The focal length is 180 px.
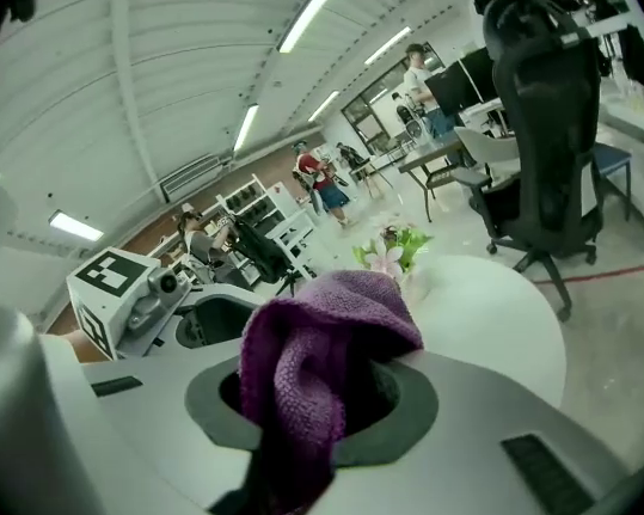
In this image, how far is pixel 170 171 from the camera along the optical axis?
8.922 ft

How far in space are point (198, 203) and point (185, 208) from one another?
63.5 cm

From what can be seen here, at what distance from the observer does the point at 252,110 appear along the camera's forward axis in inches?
90.45

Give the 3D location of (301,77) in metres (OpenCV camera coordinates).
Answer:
(-0.384, -3.653, 2.662)

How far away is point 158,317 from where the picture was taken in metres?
0.122

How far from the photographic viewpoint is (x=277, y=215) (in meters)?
4.328

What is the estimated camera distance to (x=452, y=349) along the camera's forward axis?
0.808 feet

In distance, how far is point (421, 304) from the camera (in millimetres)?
352

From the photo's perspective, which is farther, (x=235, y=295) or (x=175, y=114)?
(x=175, y=114)

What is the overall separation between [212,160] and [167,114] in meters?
1.839

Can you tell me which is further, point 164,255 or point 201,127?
point 164,255

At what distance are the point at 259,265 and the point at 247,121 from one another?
8.350 ft

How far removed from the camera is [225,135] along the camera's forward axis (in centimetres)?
307.5

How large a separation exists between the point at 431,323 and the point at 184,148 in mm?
4086

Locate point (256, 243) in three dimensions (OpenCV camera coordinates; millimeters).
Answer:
(-811, -171, 2148)

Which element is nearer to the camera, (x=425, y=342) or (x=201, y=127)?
(x=425, y=342)

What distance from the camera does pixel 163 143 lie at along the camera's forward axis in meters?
1.940

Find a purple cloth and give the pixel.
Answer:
[310,350]
